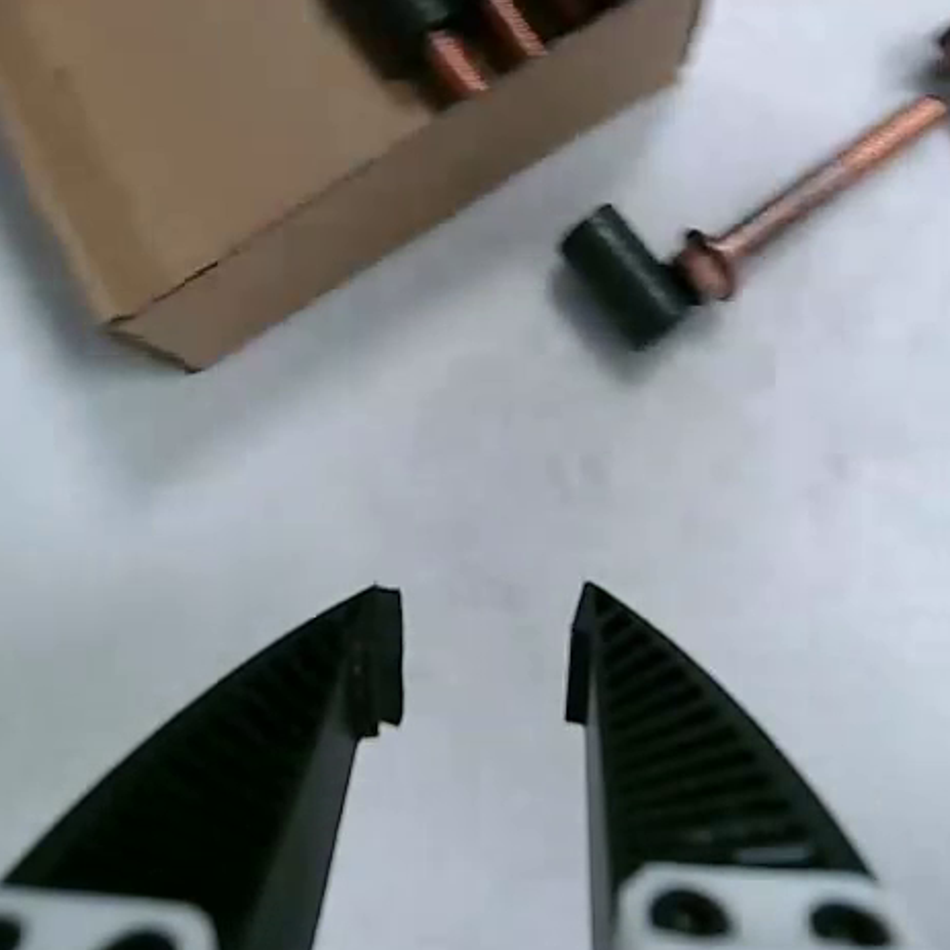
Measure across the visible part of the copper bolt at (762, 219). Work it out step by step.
Real size ≈ 6.2 cm
Opposite edges: (688, 282), (889, 115)
Size in the image = sqrt((889 - 688)^2 + (282 - 115)^2) = 261 px
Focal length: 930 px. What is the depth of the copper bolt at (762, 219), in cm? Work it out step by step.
Distance = focal length * real size / size in the image = 930 * 6.2 / 261 = 22.1 cm
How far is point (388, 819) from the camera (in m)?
0.225
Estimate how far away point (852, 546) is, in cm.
21.3
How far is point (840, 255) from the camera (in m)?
0.217
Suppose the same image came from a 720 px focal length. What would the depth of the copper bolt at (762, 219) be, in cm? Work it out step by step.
Distance = focal length * real size / size in the image = 720 * 6.2 / 261 = 17.1 cm
